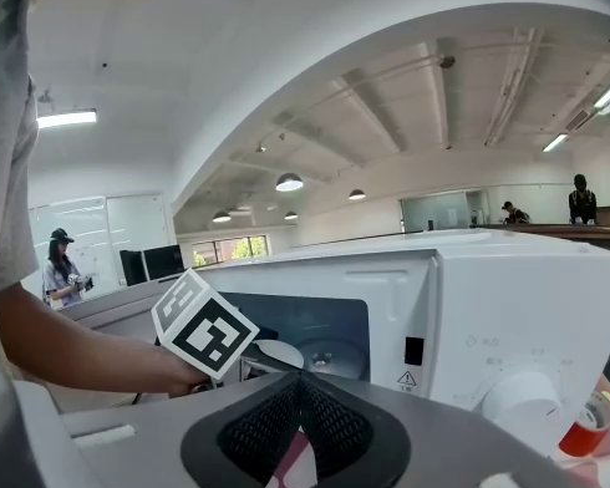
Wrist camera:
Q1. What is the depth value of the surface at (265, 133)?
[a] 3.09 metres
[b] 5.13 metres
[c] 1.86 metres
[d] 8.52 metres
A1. a

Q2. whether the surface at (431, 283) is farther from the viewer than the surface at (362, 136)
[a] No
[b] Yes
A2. a

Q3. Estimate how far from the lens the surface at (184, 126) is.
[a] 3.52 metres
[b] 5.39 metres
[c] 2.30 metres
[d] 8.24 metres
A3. c

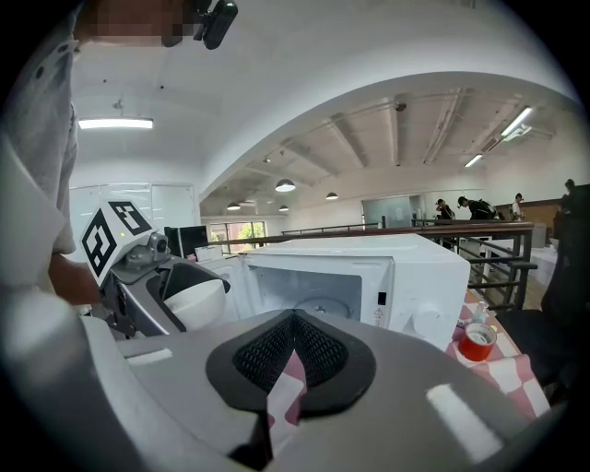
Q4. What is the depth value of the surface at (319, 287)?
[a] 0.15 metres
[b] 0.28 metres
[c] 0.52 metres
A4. c

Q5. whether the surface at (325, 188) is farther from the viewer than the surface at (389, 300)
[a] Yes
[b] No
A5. a

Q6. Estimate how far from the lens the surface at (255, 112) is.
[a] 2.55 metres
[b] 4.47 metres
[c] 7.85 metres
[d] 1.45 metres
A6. d

